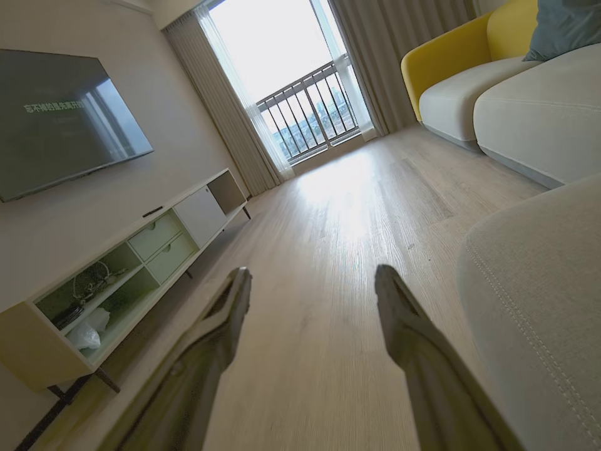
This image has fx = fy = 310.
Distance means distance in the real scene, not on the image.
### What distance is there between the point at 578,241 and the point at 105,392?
About 159 centimetres.

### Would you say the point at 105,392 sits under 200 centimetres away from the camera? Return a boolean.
True

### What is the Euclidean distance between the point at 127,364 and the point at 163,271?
About 43 centimetres.

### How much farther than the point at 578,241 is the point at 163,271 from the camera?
About 124 centimetres.

